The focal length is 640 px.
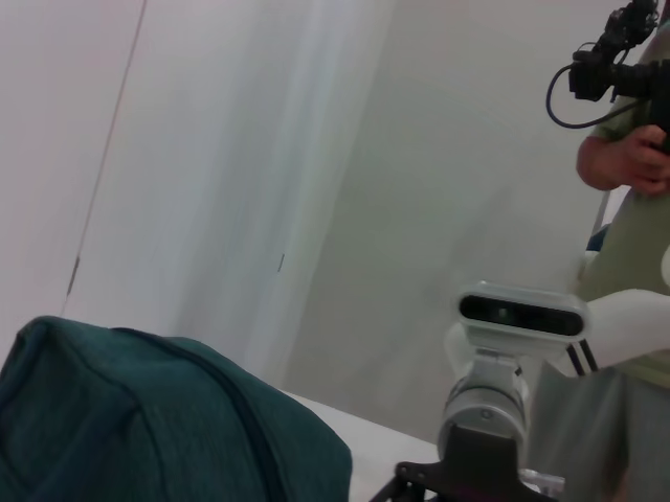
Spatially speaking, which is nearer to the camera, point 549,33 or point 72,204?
point 72,204

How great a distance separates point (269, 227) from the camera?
48.62 inches

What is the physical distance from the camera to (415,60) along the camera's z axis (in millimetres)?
1697

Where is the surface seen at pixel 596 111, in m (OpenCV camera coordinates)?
(0.674, -0.358, 1.619)

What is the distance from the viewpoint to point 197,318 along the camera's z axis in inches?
40.70

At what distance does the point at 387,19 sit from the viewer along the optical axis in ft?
5.454

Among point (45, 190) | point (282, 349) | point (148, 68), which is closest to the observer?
point (45, 190)

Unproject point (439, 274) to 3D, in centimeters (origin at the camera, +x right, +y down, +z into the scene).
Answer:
(28.9, 5.5, 166.1)

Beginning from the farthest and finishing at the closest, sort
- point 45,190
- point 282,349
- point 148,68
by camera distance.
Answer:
point 282,349, point 148,68, point 45,190

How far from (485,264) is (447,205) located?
18.0 cm

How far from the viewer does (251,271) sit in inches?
47.63

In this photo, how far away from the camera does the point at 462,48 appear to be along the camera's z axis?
168.1 centimetres

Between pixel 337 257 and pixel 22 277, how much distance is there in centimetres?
113.0

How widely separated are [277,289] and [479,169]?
639 millimetres

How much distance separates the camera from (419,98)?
1.691 m

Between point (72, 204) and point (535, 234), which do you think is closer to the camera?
point (72, 204)

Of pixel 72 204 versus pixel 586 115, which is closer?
pixel 72 204

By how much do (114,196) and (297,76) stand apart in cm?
52.9

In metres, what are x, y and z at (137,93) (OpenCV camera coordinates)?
(-0.206, -0.173, 0.694)

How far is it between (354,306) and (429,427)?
36.4 centimetres

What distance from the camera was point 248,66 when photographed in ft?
3.065

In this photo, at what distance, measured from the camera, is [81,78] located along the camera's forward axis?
0.604 metres

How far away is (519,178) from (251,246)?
0.816m
